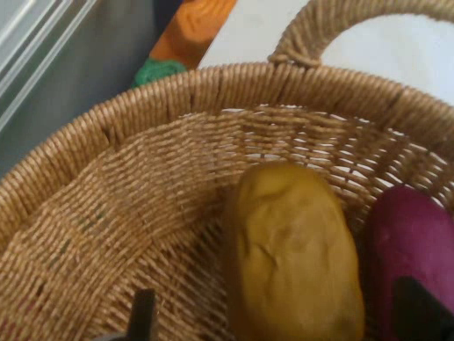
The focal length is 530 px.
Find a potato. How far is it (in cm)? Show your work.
Location: (291, 264)
Edge pixels: (224, 279), (357, 264)
Apparent span = √((357 - 224)² + (279 - 264)²) = 134 px
Actual span ≈ 5.5 cm
Depth = focal length · actual span / apparent span = 530 · 5.5 / 134 = 21.8 cm
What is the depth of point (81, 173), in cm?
23.7
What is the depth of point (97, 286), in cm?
25.8
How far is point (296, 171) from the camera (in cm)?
23.5
